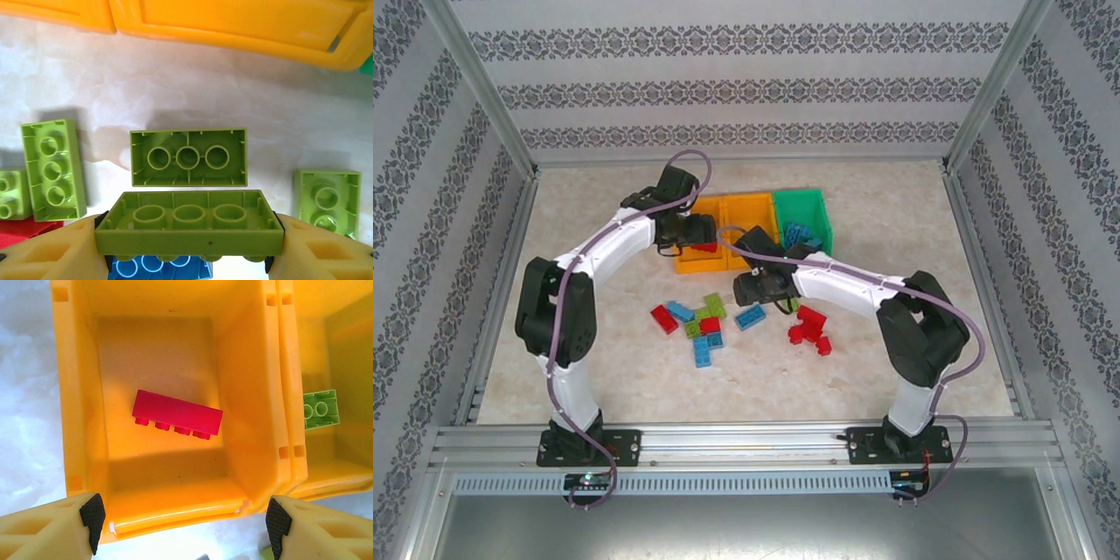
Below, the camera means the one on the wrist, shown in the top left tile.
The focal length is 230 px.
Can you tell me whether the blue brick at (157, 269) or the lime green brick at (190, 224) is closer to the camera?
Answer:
The lime green brick, it seems.
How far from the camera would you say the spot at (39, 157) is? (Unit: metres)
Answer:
I'd estimate 0.150 m.
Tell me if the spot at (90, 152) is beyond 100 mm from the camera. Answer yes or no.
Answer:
Yes
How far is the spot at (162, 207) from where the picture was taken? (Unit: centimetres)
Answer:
Estimated at 9.0 cm.
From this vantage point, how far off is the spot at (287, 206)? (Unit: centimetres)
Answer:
About 14.2 cm.
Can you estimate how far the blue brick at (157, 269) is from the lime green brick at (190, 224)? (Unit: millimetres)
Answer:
It's about 69 mm.
